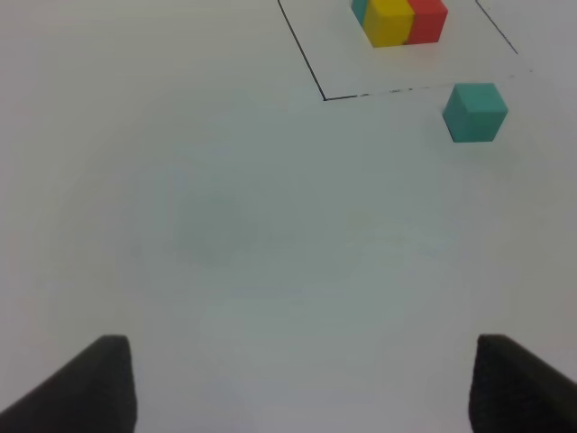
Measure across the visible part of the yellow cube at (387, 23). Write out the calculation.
True size ≈ 5.1 cm
Edges: (364, 23), (412, 23)
Size in the image = 412 - 364 = 48 px
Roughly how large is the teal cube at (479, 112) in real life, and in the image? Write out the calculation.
True size ≈ 5.7 cm
Edges: (444, 112), (507, 112)
Size in the image = 507 - 444 = 63 px
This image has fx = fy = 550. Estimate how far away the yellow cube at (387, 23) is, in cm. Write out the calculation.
Distance = focal length * true size / size in the image = 550 * 5.1 / 48 = 58.4 cm
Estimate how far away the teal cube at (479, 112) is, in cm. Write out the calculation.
Distance = focal length * true size / size in the image = 550 * 5.7 / 63 = 49.8 cm
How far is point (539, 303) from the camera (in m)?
0.407
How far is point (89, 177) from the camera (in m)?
0.453
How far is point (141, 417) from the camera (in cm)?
33.7
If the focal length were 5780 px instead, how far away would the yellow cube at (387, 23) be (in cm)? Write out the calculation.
Distance = focal length * true size / size in the image = 5780 * 5.1 / 48 = 614.1 cm
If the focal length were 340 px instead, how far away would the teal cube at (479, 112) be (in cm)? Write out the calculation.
Distance = focal length * true size / size in the image = 340 * 5.7 / 63 = 30.8 cm
